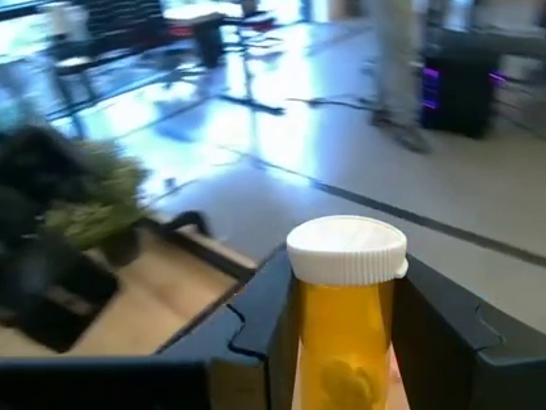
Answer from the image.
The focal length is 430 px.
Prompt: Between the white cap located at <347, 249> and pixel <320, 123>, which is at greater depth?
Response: pixel <320, 123>

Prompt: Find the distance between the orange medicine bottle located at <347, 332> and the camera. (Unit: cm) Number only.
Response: 8.8

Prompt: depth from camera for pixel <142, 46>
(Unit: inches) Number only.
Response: 93.1

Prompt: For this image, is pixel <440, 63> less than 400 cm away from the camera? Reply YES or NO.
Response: YES

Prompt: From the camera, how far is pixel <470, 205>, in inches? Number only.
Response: 84.7

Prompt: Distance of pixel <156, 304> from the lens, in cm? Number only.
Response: 64.2

